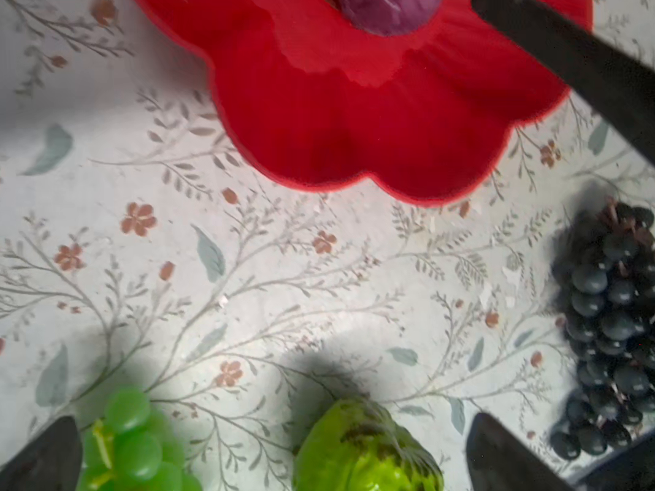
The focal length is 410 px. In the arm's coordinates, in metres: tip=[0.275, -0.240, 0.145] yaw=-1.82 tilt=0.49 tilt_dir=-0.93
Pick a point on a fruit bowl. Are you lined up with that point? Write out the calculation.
Fruit bowl: pixel (342, 105)
Going straight down, the gripper lands at: (188, 280)
Error right in the picture ≈ 0.084 m
Error up in the picture ≈ 0.087 m
Picture right, in the arm's axes = (cos(yaw), sin(yaw)) = (cos(-1.82), sin(-1.82)) = (-0.247, -0.969)
Picture up, in the arm's axes = (-sin(yaw), cos(yaw)) = (0.969, -0.247)
Move = error right × picture right + error up × picture up = 0.084 × (-0.247, -0.969) + 0.087 × (0.969, -0.247) = (0.064, -0.103) m
New position = tip + move = (0.275, -0.240) + (0.064, -0.103) = (0.339, -0.343) m
Distance to move = √(0.064² + (-0.103)²) = 0.121 m
Lined up (within 0.02 m)? 0.121 ≥ 0.02, so no
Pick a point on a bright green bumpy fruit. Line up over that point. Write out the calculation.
Bright green bumpy fruit: pixel (367, 483)
Going straight down, the gripper lands at: (188, 280)
Error right in the picture ≈ 0.075 m
Error up in the picture ≈ -0.084 m
Picture right, in the arm's axes = (cos(yaw), sin(yaw)) = (cos(-1.82), sin(-1.82)) = (-0.247, -0.969)
Picture up, in the arm's axes = (-sin(yaw), cos(yaw)) = (0.969, -0.247)
Move = error right × picture right + error up × picture up = 0.075 × (-0.247, -0.969) + (-0.084) × (0.969, -0.247) = (-0.100, -0.052) m
New position = tip + move = (0.275, -0.240) + (-0.100, -0.052) = (0.175, -0.292) m
Distance to move = √((-0.100)² + (-0.052)²) = 0.113 m
Already lined up (within 0.02 m)? 0.113 ≥ 0.02, so no
